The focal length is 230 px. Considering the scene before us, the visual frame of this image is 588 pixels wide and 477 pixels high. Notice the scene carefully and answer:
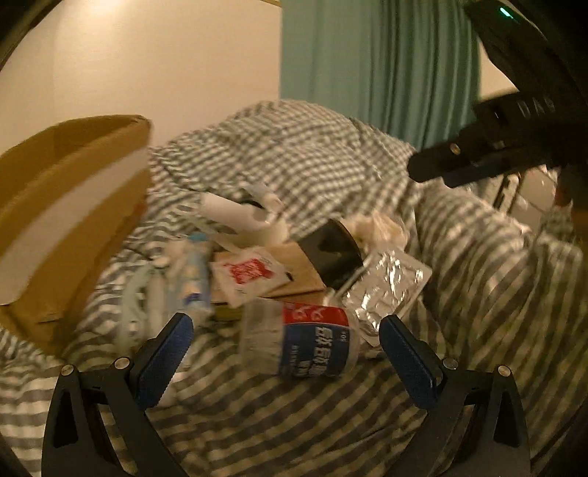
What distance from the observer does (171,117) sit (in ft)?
1.393

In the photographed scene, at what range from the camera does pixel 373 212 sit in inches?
11.37

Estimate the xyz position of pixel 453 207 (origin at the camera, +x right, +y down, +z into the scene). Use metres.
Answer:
(0.201, -0.047, 0.219)

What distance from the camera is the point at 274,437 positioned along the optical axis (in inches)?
4.83

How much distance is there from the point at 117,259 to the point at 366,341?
28.9 centimetres

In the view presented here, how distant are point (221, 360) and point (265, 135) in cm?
39.1

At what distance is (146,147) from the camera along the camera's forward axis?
0.238 m

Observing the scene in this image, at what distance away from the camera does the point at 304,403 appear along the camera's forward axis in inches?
5.55

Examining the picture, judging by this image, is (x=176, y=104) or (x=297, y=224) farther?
(x=176, y=104)

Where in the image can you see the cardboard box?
(70,220)

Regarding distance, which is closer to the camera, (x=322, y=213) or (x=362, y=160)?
(x=322, y=213)

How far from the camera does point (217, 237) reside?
0.247m

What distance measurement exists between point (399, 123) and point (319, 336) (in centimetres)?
215.2

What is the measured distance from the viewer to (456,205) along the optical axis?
0.710 feet

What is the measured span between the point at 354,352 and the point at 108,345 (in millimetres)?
210

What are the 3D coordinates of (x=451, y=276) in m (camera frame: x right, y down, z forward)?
(0.158, 0.031, 0.177)

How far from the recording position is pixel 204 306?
168 millimetres

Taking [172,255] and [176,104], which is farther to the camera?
[176,104]
